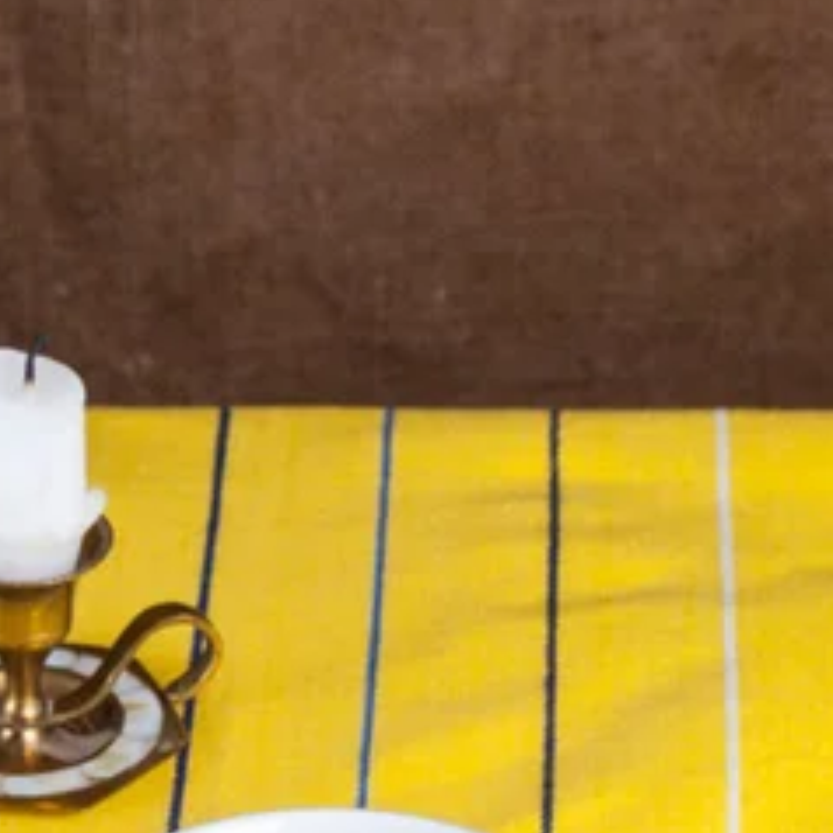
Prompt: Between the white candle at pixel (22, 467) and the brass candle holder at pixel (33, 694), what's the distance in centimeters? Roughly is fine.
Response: 5

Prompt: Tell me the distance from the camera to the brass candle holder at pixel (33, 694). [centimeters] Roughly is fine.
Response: 96

